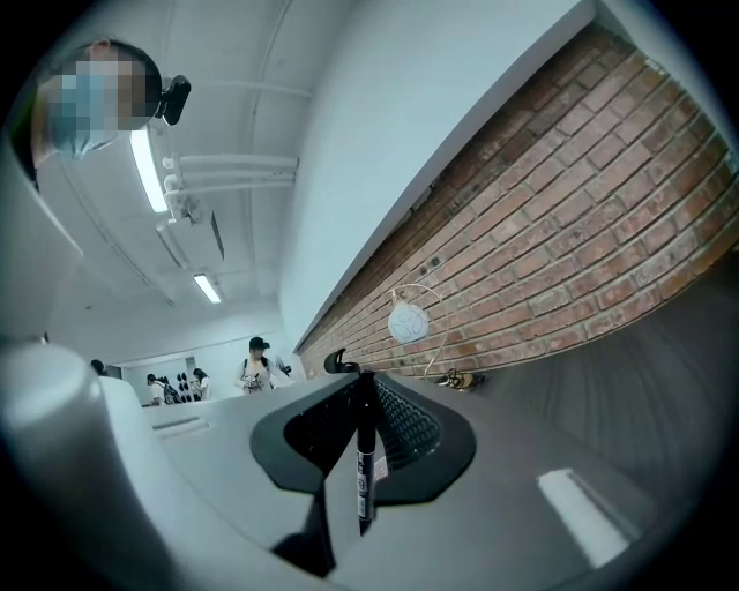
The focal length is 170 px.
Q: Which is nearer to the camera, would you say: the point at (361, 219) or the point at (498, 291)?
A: That would be the point at (498, 291).
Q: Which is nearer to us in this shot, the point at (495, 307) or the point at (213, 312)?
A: It's the point at (495, 307).
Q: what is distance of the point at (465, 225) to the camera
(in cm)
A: Somewhere near 52.1 cm.
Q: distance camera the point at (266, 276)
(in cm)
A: Around 352.2 cm.
